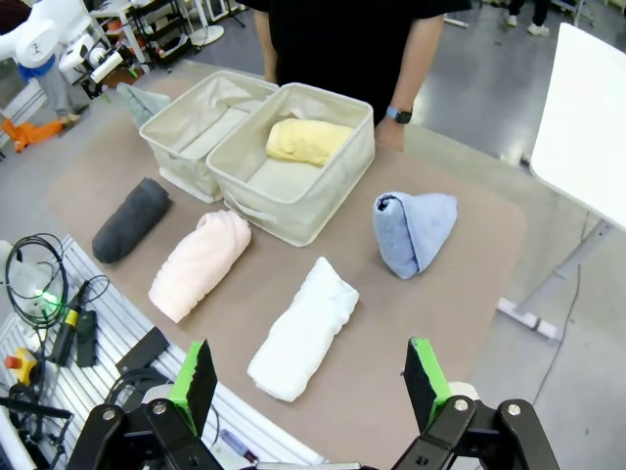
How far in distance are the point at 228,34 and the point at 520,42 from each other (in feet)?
9.03

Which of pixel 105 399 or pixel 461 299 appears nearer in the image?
pixel 461 299

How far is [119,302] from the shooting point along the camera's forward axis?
82.8cm

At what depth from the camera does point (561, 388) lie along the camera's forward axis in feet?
4.01

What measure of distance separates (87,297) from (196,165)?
0.53 metres

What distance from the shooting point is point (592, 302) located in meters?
1.38

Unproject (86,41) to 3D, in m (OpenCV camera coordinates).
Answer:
(-0.482, -0.427, 0.560)

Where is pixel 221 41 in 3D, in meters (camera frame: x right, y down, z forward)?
(-0.852, -1.866, 2.873)

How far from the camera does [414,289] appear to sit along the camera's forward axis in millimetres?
600

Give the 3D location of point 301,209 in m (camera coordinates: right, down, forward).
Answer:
(-0.019, -0.054, 0.575)

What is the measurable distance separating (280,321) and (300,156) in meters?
0.36

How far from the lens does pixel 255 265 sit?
0.66m

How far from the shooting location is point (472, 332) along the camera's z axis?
54.7 cm

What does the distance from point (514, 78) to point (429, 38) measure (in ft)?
7.32

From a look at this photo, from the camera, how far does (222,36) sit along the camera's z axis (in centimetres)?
293.3

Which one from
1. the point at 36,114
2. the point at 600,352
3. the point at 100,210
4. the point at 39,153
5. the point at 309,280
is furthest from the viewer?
the point at 36,114

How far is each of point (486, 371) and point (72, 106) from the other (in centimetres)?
357.3

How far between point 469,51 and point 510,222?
2557 millimetres

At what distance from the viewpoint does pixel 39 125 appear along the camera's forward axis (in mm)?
2652

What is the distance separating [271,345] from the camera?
51.4cm

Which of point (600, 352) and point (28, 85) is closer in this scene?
point (600, 352)

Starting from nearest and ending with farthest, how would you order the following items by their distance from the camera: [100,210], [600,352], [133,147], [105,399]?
[105,399]
[100,210]
[133,147]
[600,352]
